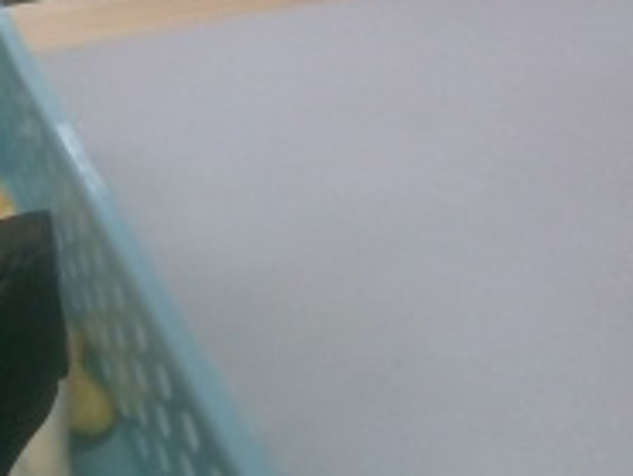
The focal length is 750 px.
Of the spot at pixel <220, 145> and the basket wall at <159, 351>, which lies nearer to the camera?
The basket wall at <159, 351>

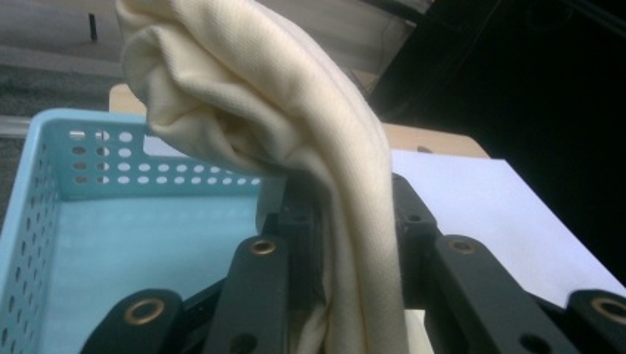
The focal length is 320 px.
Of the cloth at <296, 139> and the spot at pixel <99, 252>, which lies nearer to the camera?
The cloth at <296, 139>

